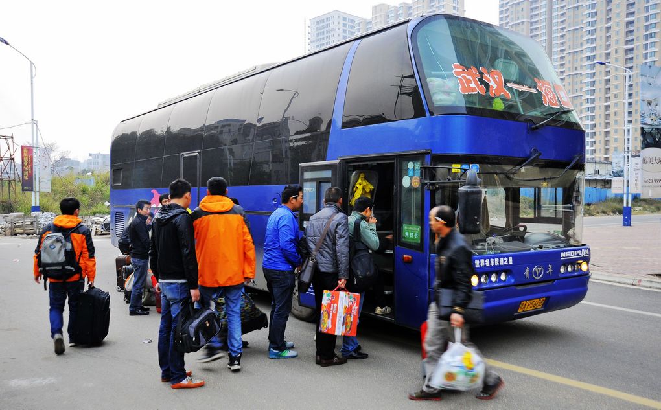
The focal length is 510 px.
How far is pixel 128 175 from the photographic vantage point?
1315 cm

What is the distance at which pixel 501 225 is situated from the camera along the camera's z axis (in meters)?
5.76

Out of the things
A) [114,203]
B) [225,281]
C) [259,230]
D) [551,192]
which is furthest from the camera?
[114,203]

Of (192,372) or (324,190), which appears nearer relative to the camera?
(192,372)

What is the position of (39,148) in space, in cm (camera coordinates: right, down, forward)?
(-1775, -344, 3125)

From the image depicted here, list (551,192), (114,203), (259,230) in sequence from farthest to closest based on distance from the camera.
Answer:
(114,203)
(259,230)
(551,192)

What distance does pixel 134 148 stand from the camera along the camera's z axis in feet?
42.2

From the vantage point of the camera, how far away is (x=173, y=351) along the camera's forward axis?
477cm

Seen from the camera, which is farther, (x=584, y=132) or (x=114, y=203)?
(x=114, y=203)

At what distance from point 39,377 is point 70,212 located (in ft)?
6.21

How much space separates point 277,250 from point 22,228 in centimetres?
2516

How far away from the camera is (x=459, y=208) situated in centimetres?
466

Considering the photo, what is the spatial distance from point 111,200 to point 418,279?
38.0 feet

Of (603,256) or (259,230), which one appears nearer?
(259,230)

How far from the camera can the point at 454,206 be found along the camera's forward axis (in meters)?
5.29

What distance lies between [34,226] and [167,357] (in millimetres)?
24739

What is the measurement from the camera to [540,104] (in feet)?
19.9

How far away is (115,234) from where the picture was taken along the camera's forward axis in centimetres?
1389

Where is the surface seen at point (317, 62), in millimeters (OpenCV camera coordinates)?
(-194, -2084, 7480)

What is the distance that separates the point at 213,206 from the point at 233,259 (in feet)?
1.85

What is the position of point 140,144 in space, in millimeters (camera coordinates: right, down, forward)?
(-4657, -1492, 12531)

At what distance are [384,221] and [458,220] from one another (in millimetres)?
2292

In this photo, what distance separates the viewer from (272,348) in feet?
18.6
